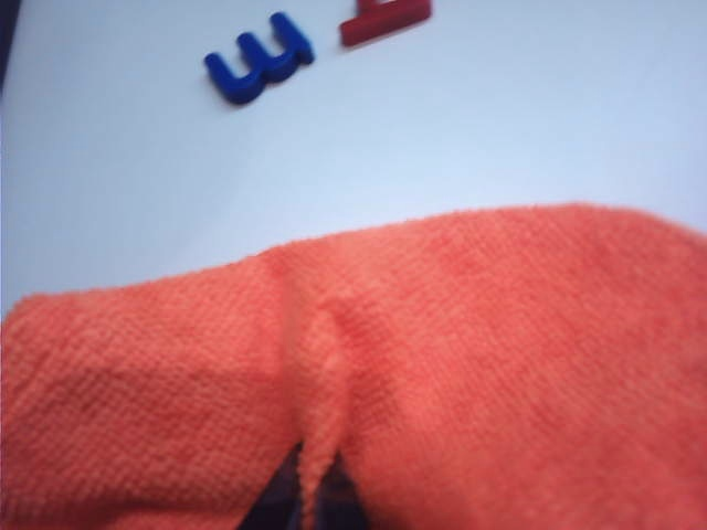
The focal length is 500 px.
point <240, 231> camera depth	0.15 meters
point <277, 175> depth from viewpoint	0.15 meters
distance point <394, 102> to point <478, 192>	0.04 meters
distance from camera to point <394, 102>	0.15 meters
point <450, 410> distance to camera	0.11 meters
sensor-to-point <478, 192> distance	0.14 meters
depth at point <590, 330>	0.11 meters
